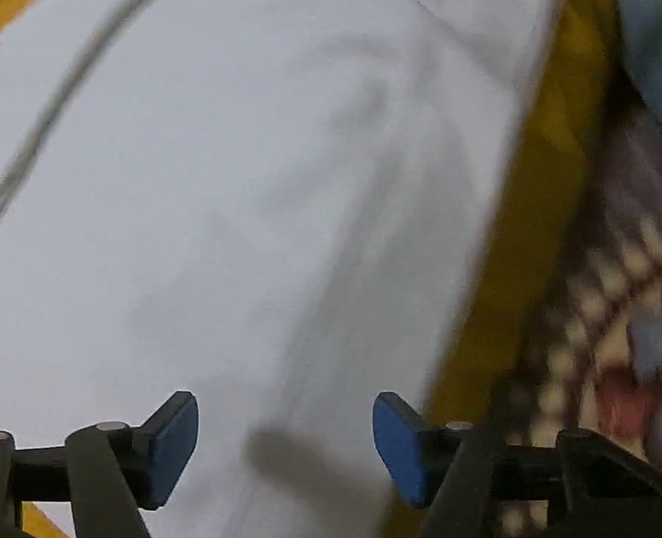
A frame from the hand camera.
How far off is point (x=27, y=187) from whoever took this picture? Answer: 29 cm.
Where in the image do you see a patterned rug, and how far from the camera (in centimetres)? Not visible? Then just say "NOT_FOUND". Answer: (x=623, y=313), 25 cm
